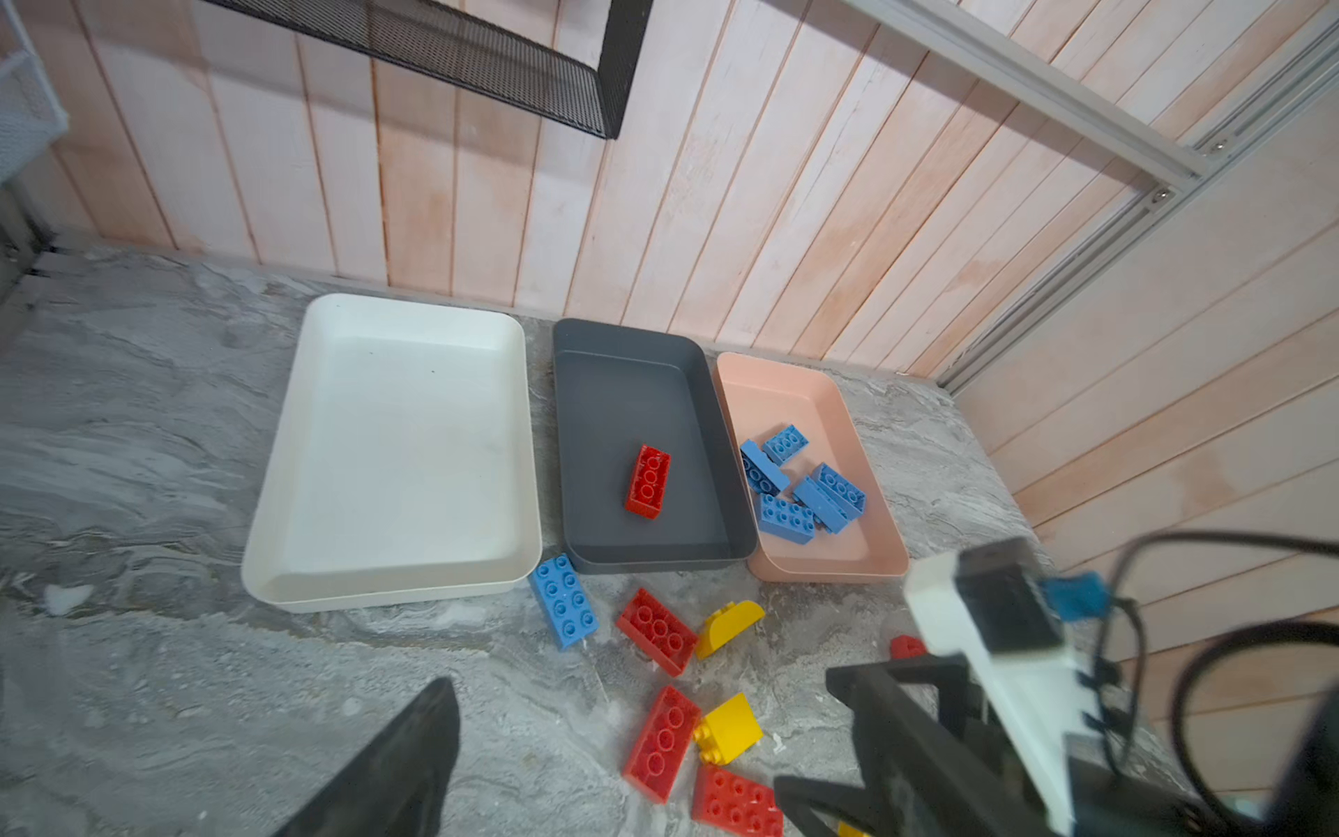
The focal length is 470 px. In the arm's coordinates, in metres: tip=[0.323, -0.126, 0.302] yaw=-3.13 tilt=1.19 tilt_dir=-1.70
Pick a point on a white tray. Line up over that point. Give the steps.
White tray: pixel (397, 510)
Going straight down, the gripper lands at: (504, 811)
Offset right in the picture: about -0.120 m
Offset up in the picture: about 0.181 m
Picture right, in the arm's axes = (cos(yaw), sin(yaw)) = (cos(-3.13), sin(-3.13)) = (-1.000, -0.012)
Picture up, in the arm's axes = (-sin(yaw), cos(yaw)) = (0.012, -1.000)
Move = offset right * picture right + offset up * picture up = -0.120 * (-1.000, -0.012) + 0.181 * (0.012, -1.000) = (0.122, -0.180) m
New position = tip + move = (0.323, -0.126) + (0.122, -0.180) = (0.445, -0.306) m
Distance to move = sqrt(0.122^2 + (-0.180)^2) = 0.217 m
Lined up before moving (within 0.02 m)? 0.217 >= 0.02, so no
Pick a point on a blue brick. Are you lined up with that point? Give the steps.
Blue brick: pixel (555, 582)
Going straight down, the gripper lands at: (504, 811)
Offset right in the picture: about 0.012 m
Offset up in the picture: about 0.136 m
Picture right, in the arm's axes = (cos(yaw), sin(yaw)) = (cos(-3.13), sin(-3.13)) = (-1.000, -0.012)
Picture up, in the arm's axes = (-sin(yaw), cos(yaw)) = (0.012, -1.000)
Move = offset right * picture right + offset up * picture up = 0.012 * (-1.000, -0.012) + 0.136 * (0.012, -1.000) = (-0.010, -0.136) m
New position = tip + move = (0.323, -0.126) + (-0.010, -0.136) = (0.313, -0.262) m
Distance to move = sqrt((-0.010)^2 + (-0.136)^2) = 0.136 m
Lined up (within 0.02 m)? 0.136 >= 0.02, so no
